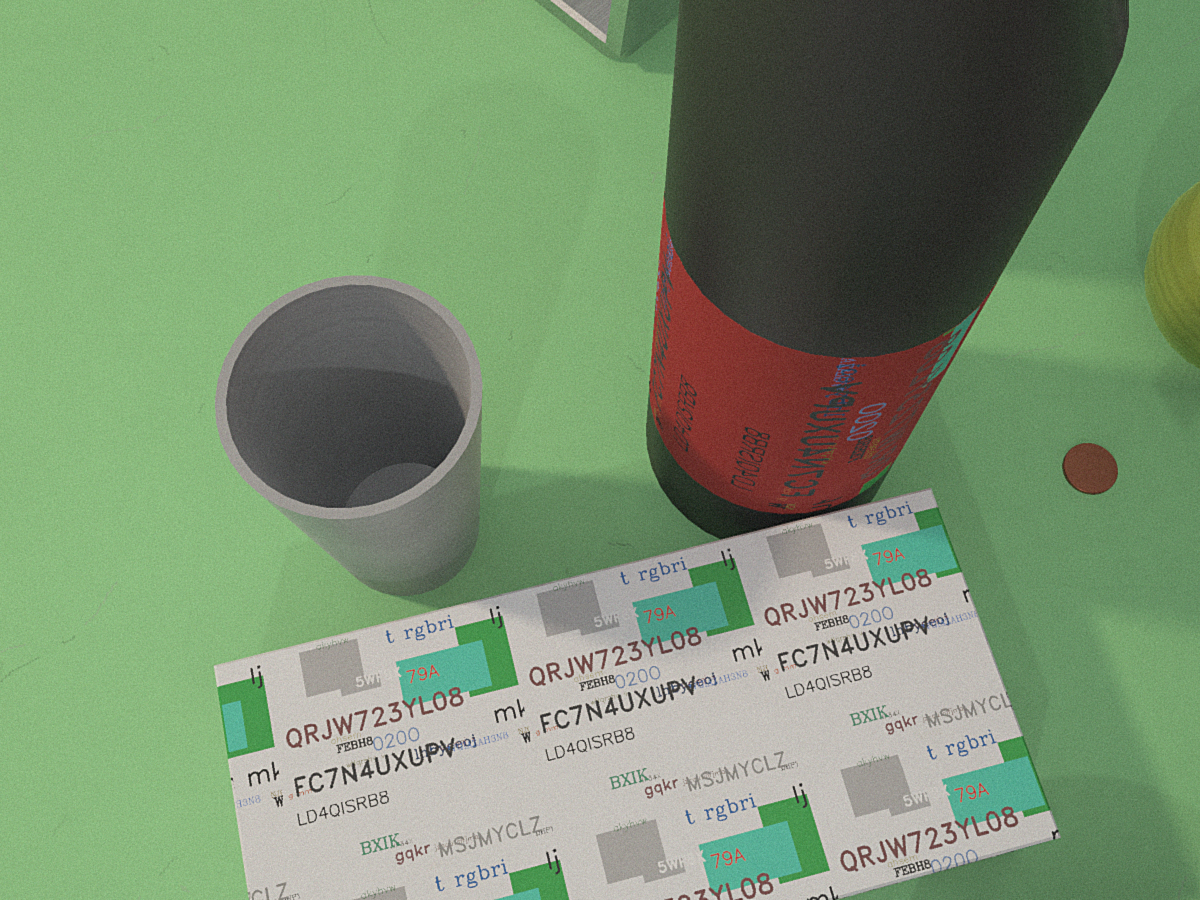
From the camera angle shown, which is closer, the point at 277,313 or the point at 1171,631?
the point at 277,313

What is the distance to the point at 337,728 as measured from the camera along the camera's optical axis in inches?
15.50

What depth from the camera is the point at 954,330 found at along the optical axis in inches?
12.65

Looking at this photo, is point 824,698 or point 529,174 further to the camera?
point 529,174

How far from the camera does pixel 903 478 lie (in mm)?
470

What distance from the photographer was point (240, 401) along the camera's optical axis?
0.367 m

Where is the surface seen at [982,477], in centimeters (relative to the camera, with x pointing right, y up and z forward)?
(13.6, -1.0, 47.0)

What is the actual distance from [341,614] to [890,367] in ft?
0.717

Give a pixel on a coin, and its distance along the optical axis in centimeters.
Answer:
(1090, 468), 46.9 centimeters

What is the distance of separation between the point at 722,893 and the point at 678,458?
0.134 m

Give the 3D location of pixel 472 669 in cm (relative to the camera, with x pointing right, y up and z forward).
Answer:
(-3.9, -6.7, 40.0)

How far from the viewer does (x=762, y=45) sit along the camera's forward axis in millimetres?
241

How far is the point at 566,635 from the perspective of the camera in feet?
1.326

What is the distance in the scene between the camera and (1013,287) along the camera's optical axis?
19.61 inches

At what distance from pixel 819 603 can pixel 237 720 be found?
7.09 inches

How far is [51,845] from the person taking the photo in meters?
0.424

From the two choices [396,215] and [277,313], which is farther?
[396,215]

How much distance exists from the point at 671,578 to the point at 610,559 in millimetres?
52
